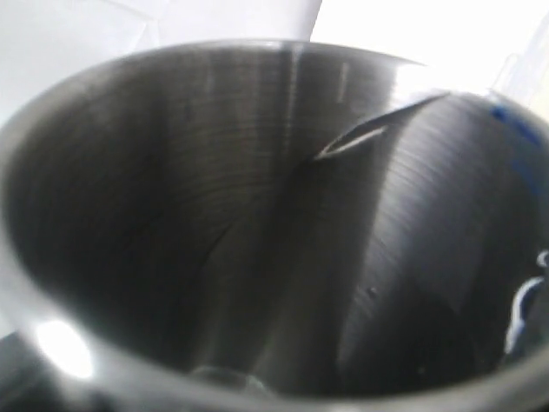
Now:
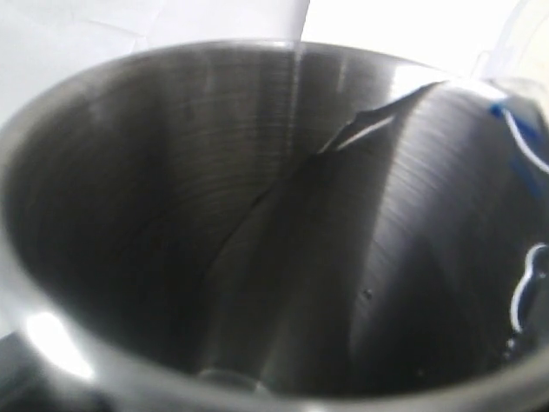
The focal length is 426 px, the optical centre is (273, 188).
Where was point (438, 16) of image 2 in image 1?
[451, 24]
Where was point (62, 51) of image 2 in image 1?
[73, 28]
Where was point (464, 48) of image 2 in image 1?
[475, 57]
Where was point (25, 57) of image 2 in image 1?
[35, 31]
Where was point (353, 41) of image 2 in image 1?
[364, 43]
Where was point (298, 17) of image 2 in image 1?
[309, 15]
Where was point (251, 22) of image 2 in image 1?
[263, 15]
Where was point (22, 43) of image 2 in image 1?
[32, 17]
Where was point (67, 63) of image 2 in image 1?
[76, 41]
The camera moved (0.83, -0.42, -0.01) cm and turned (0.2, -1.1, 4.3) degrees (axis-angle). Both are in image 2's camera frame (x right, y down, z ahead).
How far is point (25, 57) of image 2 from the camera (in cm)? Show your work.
Same point in image 1: (35, 31)
Lens distortion: small
Corrected for the turn = (35, 31) rotated by (-0.2, 1.1, -4.3) degrees = (35, 52)
Disparity in x = 35 - 25 = 10 px
Pixels from centre = 35 - 273 = -238 px
Depth = (focal length · move right - pixels from centre · move ahead) / disparity = (426 · 0.83 - (-238) · (-0.01)) / 10 = (353.58 - 2.38) / 10 = 351.2 / 10 = 35.1 cm
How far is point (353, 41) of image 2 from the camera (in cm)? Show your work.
Same point in image 1: (364, 43)
Lens distortion: small
Corrected for the turn = (364, 43) rotated by (-0.2, 1.1, -4.3) degrees = (361, 37)
Disparity in x = 361 - 353 = 8 px, too small to triangulate
Estimated depth ≈ 45.0 cm
